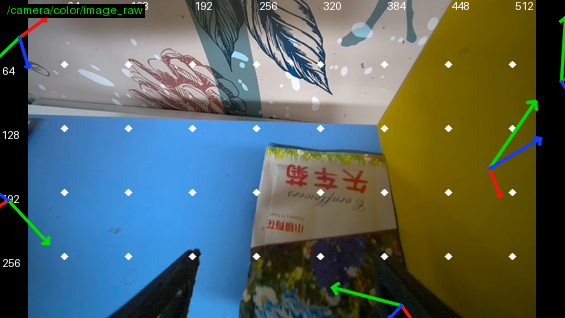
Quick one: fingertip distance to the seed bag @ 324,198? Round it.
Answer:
About 2 inches straight-line.
